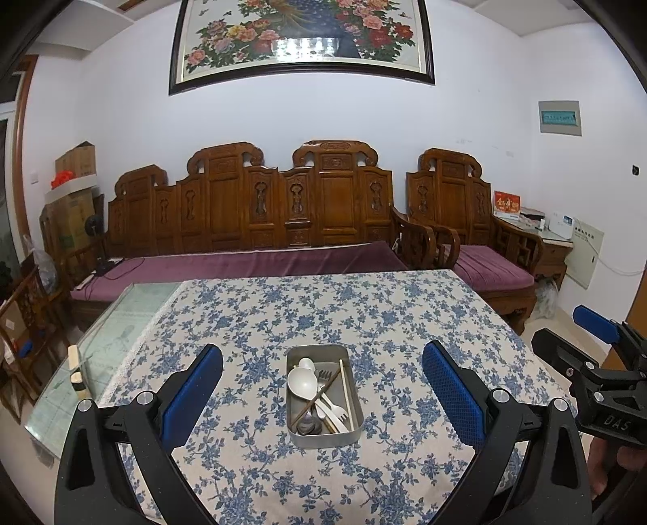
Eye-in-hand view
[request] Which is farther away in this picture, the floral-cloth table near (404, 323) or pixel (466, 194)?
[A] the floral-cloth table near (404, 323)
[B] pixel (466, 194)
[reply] [B]
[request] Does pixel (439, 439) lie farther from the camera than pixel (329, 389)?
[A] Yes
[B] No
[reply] [B]
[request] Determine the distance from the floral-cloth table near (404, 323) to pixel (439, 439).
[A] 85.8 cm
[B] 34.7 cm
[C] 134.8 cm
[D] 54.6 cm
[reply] [B]
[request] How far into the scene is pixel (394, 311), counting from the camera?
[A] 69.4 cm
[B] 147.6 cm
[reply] [A]
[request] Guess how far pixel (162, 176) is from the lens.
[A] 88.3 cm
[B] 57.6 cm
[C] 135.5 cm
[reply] [C]
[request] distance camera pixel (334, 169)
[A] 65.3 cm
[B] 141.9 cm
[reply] [B]
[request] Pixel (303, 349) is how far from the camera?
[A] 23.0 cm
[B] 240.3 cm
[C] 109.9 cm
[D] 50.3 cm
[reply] [D]
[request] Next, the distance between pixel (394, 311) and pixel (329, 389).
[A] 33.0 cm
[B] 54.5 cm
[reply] [A]
